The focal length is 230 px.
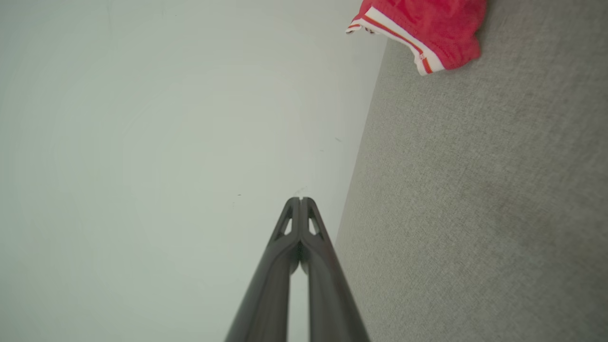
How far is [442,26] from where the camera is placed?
123mm
